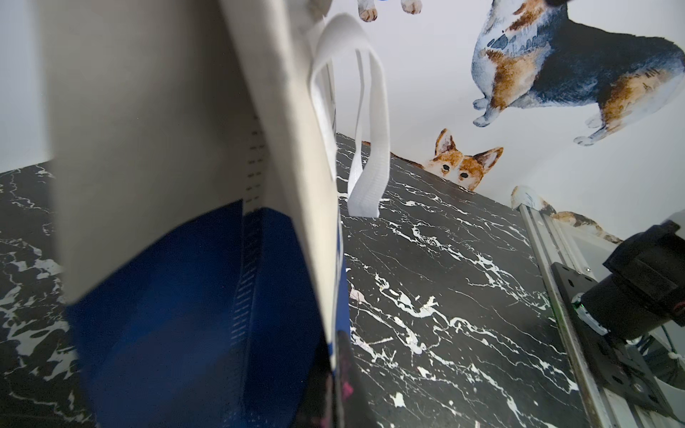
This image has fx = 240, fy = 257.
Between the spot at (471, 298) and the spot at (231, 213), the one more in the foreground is the spot at (231, 213).
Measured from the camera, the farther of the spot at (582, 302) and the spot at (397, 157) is the spot at (397, 157).
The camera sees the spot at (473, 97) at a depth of 54.0 centimetres.
